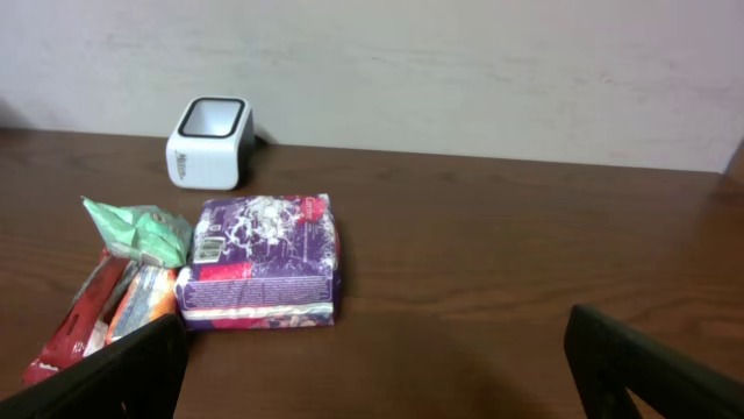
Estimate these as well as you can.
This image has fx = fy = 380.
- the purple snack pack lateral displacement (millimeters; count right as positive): -81
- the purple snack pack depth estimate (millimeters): 270
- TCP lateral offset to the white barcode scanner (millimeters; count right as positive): -193
